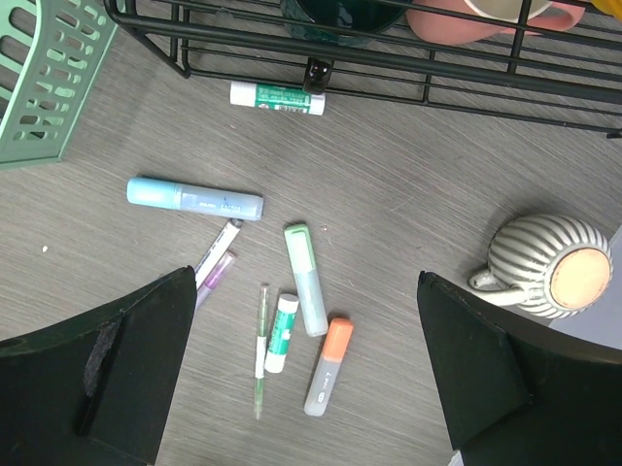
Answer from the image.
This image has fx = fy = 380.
how much behind the spot at pixel <26, 144> is the spot at pixel <520, 124>
a) 103mm
b) 173mm
c) 62mm
-> a
whether the spot at pixel <291, 385> is farther from the viewer than the spot at pixel <31, 181>
a) Yes
b) No
-> a
Tell me the distance from the viewpoint to the spot at pixel <79, 259>.
a) 180mm
b) 92mm
c) 47mm
d) 353mm
-> d
